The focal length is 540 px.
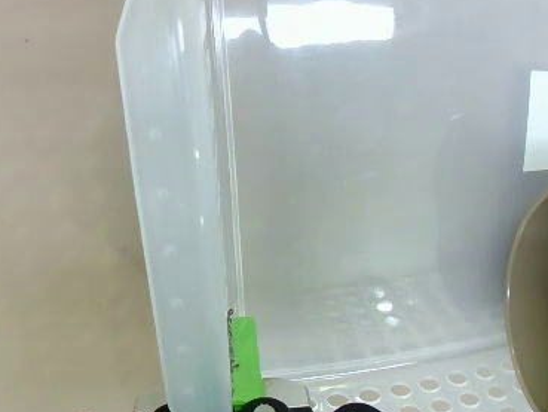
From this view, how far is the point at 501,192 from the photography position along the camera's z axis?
180mm

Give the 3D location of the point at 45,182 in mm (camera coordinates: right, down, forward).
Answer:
(-77, -8, 172)

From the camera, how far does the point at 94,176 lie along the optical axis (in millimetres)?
172

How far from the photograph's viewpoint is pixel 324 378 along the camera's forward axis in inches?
7.63

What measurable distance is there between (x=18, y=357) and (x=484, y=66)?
0.672 feet

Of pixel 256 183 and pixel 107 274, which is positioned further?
pixel 107 274

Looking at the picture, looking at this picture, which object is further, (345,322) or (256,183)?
(345,322)

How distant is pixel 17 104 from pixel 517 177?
174 mm

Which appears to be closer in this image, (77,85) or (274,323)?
(77,85)

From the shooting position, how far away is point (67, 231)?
0.179 meters

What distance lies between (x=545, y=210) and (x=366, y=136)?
75 mm

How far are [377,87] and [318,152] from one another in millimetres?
27

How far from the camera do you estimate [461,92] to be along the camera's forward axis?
164 mm

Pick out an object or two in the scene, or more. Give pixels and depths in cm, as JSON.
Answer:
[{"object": "basket wall", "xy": [175, 241], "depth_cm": 8.2}]

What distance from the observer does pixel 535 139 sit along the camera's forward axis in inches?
6.88

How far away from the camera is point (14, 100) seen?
0.160 metres

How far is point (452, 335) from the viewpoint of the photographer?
19.9cm

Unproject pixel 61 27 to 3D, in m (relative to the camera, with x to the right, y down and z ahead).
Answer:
(-0.066, -0.057, 0.154)
